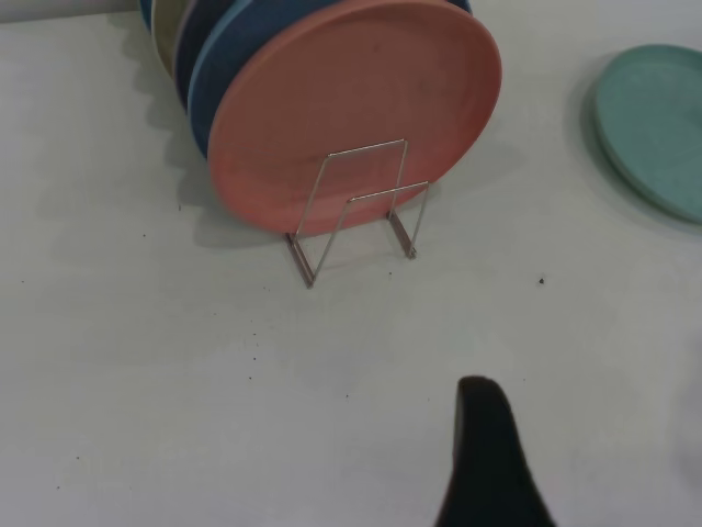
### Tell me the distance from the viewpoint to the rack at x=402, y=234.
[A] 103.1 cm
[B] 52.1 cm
[B]

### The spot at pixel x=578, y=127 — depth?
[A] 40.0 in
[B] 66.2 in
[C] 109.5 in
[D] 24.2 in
[D]

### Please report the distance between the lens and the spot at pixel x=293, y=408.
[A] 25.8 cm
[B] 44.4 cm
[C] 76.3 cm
[B]

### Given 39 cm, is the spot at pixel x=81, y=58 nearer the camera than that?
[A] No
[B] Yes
[A]

